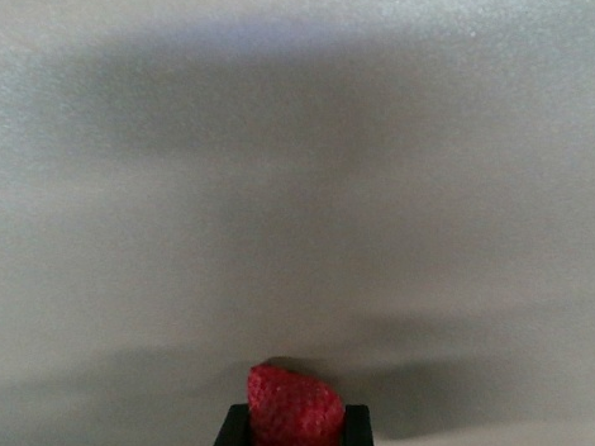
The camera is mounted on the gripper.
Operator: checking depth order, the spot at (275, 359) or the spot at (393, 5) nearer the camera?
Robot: The spot at (393, 5).
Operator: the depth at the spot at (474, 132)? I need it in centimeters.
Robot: 12.5 centimeters.
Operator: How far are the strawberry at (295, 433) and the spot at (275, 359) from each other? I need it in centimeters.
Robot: 2.6 centimeters.
